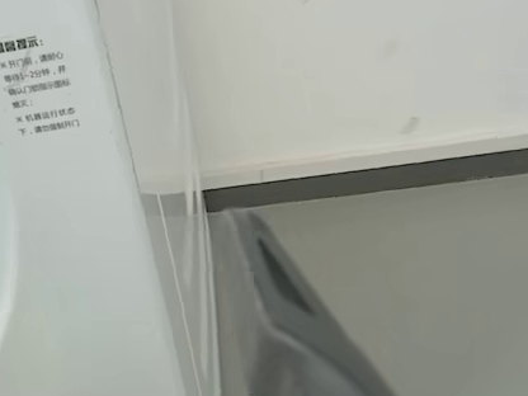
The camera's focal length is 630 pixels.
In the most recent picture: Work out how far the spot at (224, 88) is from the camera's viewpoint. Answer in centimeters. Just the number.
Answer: 92.7
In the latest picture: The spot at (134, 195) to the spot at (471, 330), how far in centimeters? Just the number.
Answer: 59.4
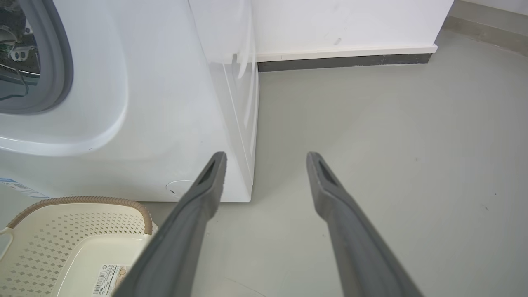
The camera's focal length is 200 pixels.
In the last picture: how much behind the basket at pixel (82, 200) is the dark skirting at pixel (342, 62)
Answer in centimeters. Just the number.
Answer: 44.1
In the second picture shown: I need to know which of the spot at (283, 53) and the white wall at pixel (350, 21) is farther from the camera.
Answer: spot at (283, 53)
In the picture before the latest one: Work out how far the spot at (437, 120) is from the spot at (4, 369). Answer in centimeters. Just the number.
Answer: 76.9
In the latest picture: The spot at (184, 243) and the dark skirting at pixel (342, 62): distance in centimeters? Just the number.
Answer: 89.8
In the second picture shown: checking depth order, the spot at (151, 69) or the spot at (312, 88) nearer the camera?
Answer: spot at (151, 69)
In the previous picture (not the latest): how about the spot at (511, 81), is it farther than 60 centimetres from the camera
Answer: Yep
